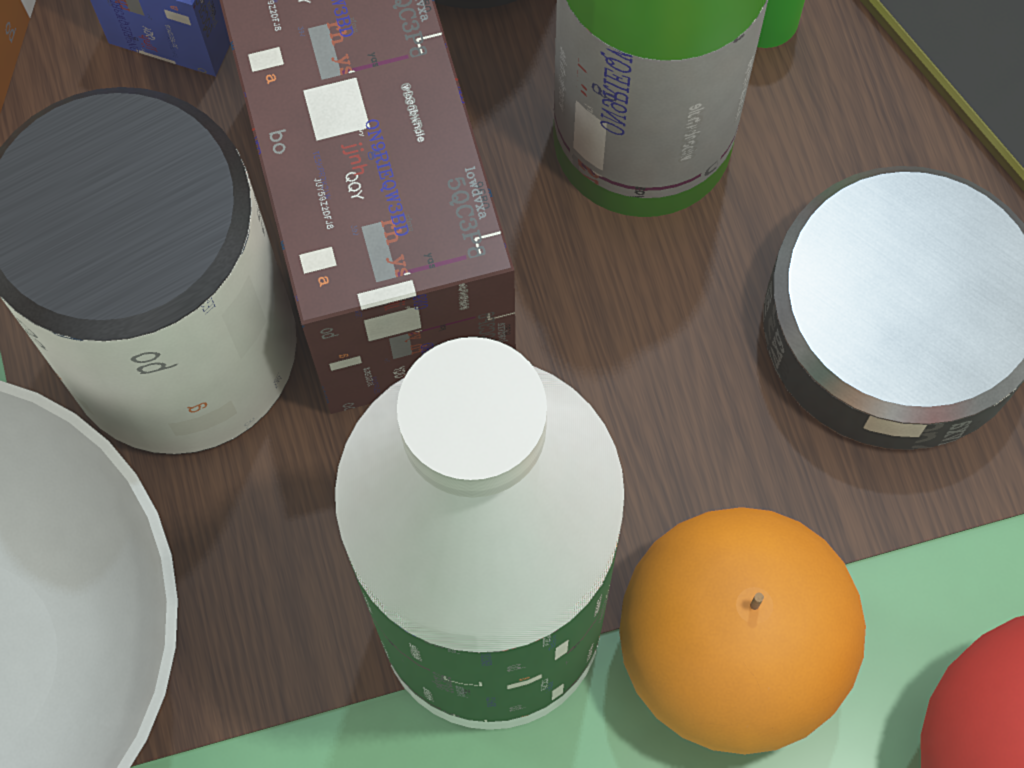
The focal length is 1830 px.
Looking at the bottle seen at (483, 531) and the can seen at (144, 268), the one further back is the can.
The camera depth at the spot at pixel (815, 609) is 0.496 metres.
The box seen at (372, 185) is farther from the camera than the spot at pixel (448, 545) by 0.125 metres.
As the crow flies, the can seen at (144, 268) to the bottle seen at (483, 531) is 0.141 metres.
The spot at pixel (160, 18) is at a depth of 0.592 metres.
The real-world distance between the box seen at (372, 185) and the spot at pixel (339, 484) is approximately 0.124 metres.
